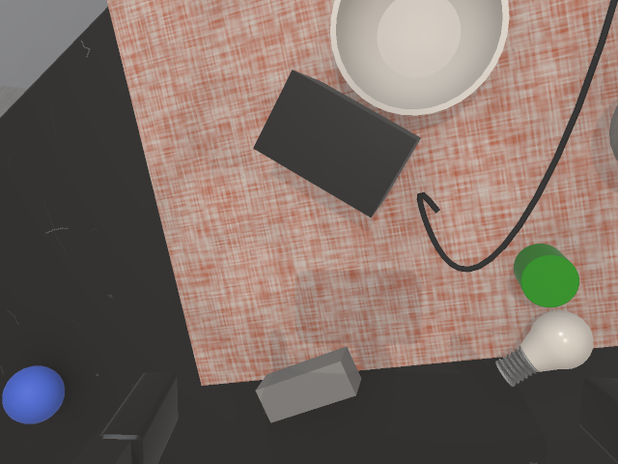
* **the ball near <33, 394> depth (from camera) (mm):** 365
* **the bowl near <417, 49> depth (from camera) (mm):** 295
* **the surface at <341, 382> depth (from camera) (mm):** 321
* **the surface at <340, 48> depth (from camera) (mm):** 281
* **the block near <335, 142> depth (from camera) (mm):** 253
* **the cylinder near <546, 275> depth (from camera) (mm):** 276
